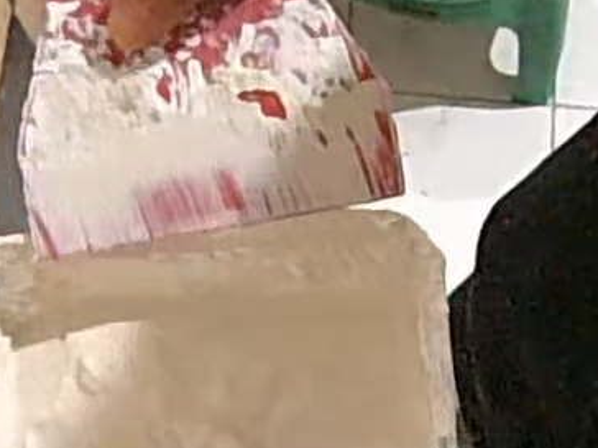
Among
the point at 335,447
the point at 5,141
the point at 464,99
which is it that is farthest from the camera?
the point at 464,99

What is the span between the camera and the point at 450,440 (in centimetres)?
33.4

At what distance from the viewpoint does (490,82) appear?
4.884 ft

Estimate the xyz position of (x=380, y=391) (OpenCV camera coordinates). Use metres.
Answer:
(0.028, 0.057, 0.369)

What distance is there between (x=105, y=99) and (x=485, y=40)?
3.838 ft

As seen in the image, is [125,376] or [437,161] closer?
[125,376]

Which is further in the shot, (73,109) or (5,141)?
(5,141)

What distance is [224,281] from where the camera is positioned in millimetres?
392

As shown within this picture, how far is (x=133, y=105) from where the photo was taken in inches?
14.51

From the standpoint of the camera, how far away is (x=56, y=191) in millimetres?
366

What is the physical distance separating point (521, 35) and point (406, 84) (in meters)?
0.184

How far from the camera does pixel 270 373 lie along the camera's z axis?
37.6 centimetres

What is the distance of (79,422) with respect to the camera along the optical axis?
385 millimetres

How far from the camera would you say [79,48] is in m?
0.368

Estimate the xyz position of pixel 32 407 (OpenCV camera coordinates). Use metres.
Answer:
(-0.096, 0.066, 0.389)

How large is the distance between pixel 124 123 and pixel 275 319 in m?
0.086

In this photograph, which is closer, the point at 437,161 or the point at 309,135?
the point at 309,135

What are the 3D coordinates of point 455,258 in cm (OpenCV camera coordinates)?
(21.4, 4.7, 147.2)

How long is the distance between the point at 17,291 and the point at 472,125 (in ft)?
3.795

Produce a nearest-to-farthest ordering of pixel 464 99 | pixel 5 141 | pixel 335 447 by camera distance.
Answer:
pixel 335 447 < pixel 5 141 < pixel 464 99

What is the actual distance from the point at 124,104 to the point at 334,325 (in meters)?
0.106

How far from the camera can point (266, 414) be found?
0.371 m

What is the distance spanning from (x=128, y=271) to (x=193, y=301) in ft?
0.086
